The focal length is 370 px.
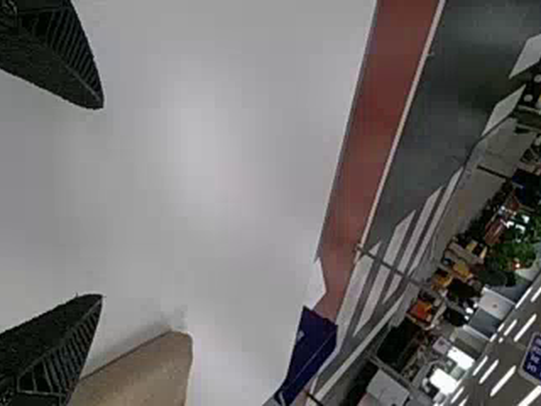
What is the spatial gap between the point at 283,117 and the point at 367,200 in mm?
3141

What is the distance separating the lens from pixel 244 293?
0.554 m

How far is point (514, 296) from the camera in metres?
9.576

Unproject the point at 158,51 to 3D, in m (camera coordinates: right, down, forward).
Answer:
(-0.083, -0.112, 0.264)

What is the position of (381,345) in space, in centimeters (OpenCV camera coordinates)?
(248.6, 322.8, 841.2)

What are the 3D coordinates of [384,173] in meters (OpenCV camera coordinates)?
(1.038, -0.273, 3.417)

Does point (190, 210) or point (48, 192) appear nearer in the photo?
point (48, 192)

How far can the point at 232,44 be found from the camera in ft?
1.028

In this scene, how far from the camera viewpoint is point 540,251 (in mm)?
9917

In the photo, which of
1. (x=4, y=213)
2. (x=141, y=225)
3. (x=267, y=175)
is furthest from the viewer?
(x=267, y=175)

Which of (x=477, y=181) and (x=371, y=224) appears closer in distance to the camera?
(x=371, y=224)

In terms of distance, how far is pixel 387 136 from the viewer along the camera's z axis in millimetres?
3083

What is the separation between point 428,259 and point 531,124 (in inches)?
125.70

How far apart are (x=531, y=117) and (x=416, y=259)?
11.758ft

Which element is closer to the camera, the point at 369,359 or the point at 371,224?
the point at 371,224

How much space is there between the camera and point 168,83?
28.3cm

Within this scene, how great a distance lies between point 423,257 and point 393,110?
4.859m

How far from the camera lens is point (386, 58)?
2447mm

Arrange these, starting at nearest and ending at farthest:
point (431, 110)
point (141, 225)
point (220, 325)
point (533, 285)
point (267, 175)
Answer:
1. point (141, 225)
2. point (267, 175)
3. point (220, 325)
4. point (431, 110)
5. point (533, 285)

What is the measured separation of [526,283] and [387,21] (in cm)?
994.4

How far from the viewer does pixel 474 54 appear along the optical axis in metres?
3.772

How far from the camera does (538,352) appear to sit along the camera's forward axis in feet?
9.408

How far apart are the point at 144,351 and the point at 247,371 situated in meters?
0.340
